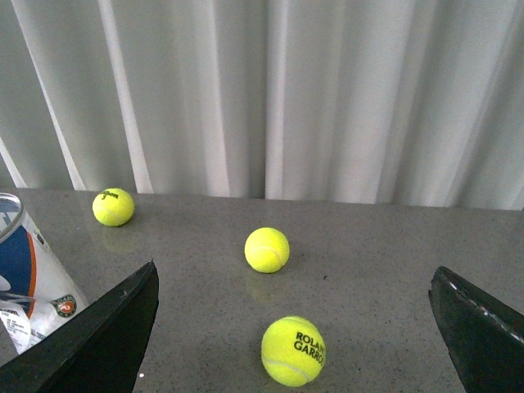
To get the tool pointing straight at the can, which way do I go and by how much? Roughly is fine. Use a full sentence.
For a straight-on approach to the can, shift the end effector 19 centimetres to the left and 13 centimetres down.

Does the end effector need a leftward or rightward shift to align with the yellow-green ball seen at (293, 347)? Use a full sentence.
In this image, the yellow-green ball seen at (293, 347) sits on the gripper's right.

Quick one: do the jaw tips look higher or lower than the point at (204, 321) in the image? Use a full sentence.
The jaw tips are higher in the image.

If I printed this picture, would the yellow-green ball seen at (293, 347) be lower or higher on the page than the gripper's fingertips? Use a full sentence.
In the picture, the yellow-green ball seen at (293, 347) appears lower than the gripper's fingertips.

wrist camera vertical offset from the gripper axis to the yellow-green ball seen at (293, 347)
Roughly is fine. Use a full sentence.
The gripper's vertical error to the yellow-green ball seen at (293, 347), expressed in its own frame, is 22 centimetres down.

